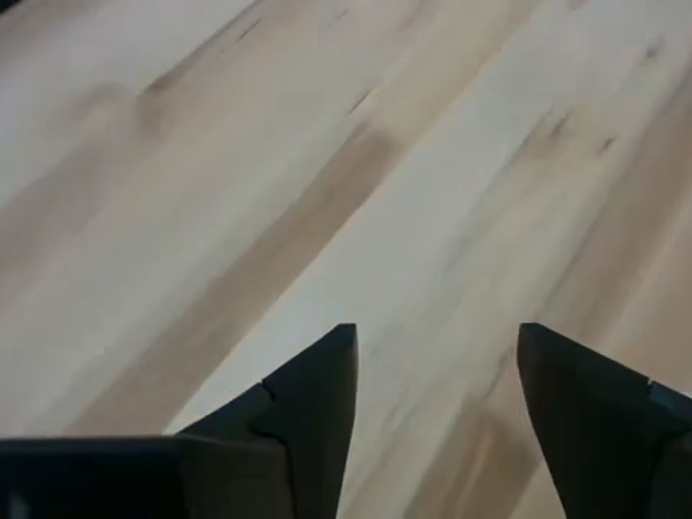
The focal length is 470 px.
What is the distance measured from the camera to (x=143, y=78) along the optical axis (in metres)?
0.26

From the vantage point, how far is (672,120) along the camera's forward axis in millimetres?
242

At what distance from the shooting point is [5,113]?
0.834 ft

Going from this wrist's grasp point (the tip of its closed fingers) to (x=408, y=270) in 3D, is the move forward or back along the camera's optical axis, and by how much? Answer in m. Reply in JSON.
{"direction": "forward", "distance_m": 0.109}

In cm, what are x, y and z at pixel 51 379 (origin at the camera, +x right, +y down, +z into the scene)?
(-12.1, 5.0, 20.5)

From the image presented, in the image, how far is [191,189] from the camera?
0.23m

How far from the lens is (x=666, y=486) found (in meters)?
0.05

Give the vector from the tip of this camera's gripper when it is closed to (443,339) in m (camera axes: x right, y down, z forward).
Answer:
(0.021, 0.015, 0.096)

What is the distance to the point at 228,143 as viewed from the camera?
24.5 cm

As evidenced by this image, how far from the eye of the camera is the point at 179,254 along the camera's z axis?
0.22 meters

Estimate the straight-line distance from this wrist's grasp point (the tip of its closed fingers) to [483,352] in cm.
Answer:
10.3

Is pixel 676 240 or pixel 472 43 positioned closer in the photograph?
pixel 676 240

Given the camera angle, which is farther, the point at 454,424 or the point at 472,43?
the point at 472,43

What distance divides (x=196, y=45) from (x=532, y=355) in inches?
10.00

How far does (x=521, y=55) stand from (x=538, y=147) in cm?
6.3

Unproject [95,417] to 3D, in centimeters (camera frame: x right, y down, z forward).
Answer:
(-10.0, 6.4, 19.8)

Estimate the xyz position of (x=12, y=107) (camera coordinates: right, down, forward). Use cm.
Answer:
(-16.8, -7.7, 25.6)

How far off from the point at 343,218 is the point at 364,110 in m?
0.07

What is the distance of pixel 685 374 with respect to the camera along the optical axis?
19.3 cm

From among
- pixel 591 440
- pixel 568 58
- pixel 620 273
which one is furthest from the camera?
pixel 568 58

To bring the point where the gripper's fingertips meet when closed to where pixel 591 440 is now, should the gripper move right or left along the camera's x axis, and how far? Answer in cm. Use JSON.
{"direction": "right", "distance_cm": 1.7}

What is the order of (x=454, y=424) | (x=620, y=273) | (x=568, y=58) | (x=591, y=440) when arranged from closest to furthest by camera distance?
(x=591, y=440), (x=454, y=424), (x=620, y=273), (x=568, y=58)

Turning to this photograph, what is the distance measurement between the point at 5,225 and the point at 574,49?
31.1cm

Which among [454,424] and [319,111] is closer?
[454,424]

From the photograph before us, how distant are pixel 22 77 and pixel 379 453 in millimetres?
262

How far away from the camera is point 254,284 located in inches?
8.53

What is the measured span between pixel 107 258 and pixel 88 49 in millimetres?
126
